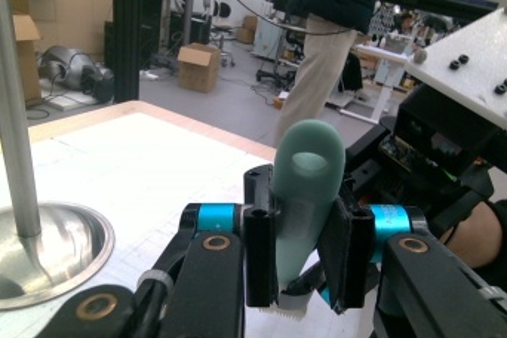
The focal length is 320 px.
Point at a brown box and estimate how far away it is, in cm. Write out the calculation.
Position in the image: (199, 57)
Edges: (180, 65), (217, 69)
Apparent size = sqrt((217 - 180)^2 + (69 - 65)^2) = 37 px
True size ≈ 32.6 cm
Depth = focal length * true size / apparent size = 320 * 32.6 / 37 = 281.9 cm
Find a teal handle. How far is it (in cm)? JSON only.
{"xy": [309, 169], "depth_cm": 8.5}
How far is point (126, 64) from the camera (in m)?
1.325
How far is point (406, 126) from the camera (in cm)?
16.4
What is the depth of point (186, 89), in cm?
289.5
